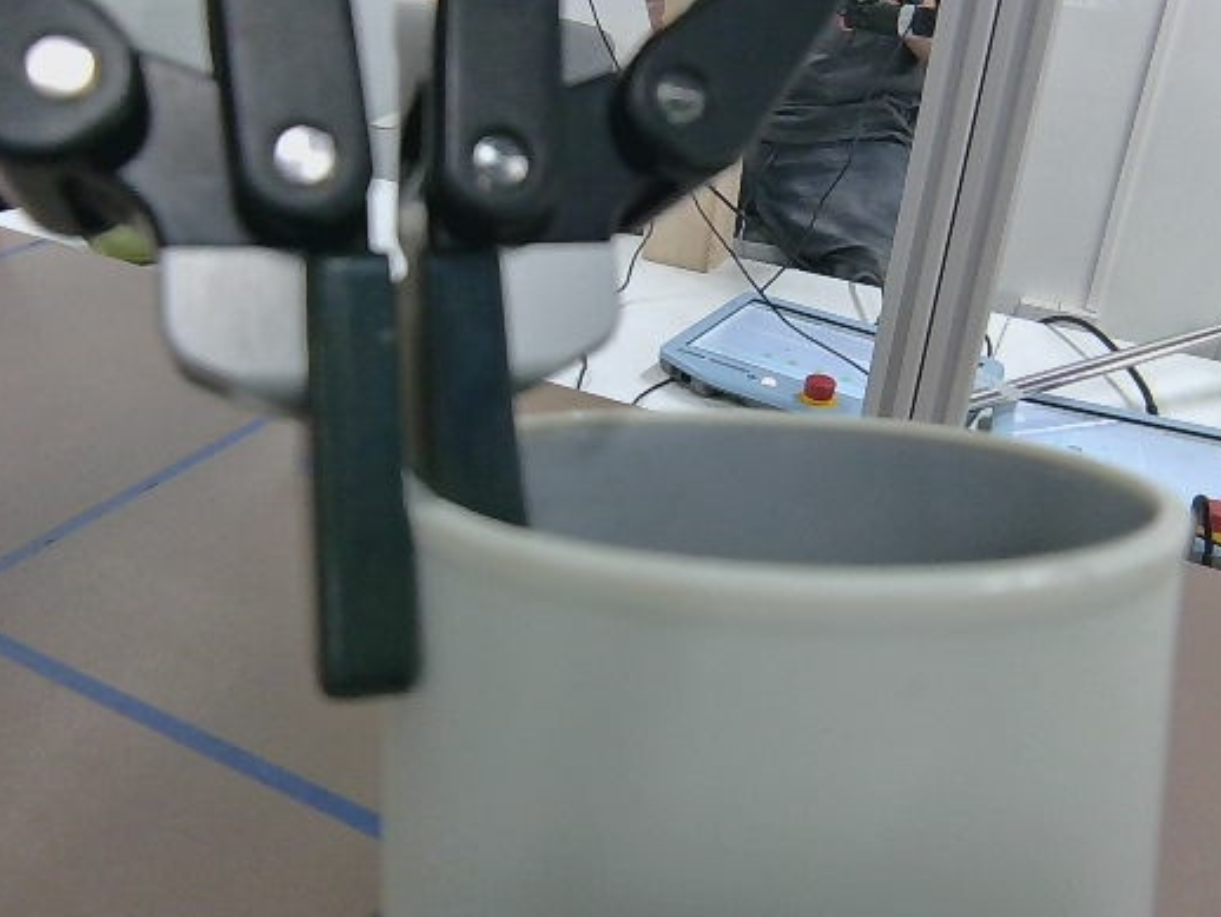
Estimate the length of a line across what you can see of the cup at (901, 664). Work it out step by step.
Actual span: about 7.5 cm
Opposite edges: (425, 664), (1172, 664)
Span in the image = 1172 - 425 = 747 px
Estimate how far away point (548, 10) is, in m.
0.107
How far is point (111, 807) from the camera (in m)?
0.428
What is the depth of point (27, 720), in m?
0.467
